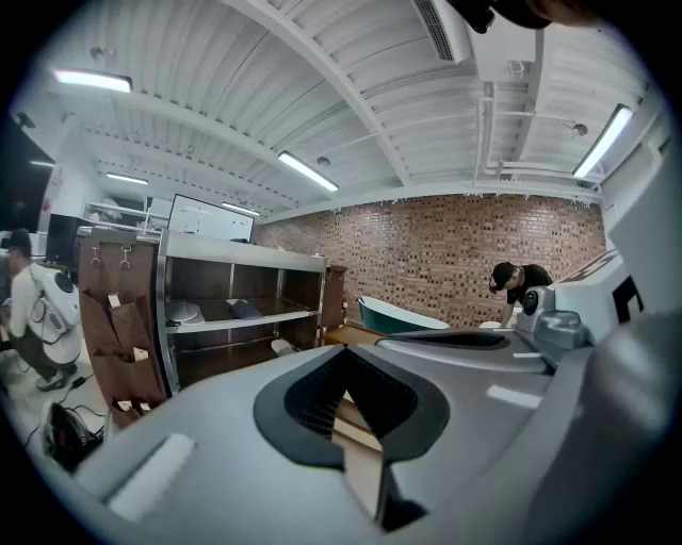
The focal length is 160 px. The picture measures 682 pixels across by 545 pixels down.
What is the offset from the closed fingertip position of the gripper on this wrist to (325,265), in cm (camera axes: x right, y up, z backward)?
(-10.1, 7.0, -80.7)

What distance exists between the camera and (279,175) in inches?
117.85

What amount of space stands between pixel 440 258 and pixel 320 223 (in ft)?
8.889

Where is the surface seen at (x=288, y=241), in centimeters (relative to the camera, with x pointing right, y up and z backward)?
(-153.3, 79.0, -445.1)

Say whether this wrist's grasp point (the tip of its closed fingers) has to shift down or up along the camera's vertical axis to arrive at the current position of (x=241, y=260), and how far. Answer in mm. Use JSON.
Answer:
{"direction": "up", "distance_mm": 84}

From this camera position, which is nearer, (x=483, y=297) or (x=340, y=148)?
(x=483, y=297)

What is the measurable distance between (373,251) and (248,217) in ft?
7.056

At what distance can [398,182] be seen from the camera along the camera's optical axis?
2.700 meters

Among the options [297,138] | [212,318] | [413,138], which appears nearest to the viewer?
[212,318]

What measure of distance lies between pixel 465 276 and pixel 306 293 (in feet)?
7.368

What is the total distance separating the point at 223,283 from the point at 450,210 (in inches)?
114.82

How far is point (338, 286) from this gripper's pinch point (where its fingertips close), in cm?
98.1

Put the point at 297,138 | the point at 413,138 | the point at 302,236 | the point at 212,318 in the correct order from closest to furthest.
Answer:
the point at 212,318 < the point at 413,138 < the point at 297,138 < the point at 302,236

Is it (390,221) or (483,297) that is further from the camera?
(390,221)

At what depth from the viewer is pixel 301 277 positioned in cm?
102.8

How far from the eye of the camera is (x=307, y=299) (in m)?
0.972

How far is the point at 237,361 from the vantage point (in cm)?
71.5

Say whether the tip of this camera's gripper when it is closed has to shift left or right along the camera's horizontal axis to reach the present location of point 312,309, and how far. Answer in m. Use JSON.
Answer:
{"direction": "left", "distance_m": 0.180}

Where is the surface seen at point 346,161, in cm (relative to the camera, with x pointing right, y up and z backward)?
(8.9, 184.1, -245.1)

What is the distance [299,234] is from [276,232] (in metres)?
1.252

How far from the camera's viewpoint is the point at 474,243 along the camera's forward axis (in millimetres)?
1929

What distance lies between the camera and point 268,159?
222.4cm

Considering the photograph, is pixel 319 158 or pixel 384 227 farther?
pixel 384 227

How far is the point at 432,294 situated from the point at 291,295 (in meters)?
2.094

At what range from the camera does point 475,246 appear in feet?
6.301

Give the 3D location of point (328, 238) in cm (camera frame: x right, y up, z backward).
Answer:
(-28.9, 66.4, -354.8)

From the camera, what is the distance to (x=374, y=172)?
8.846 ft
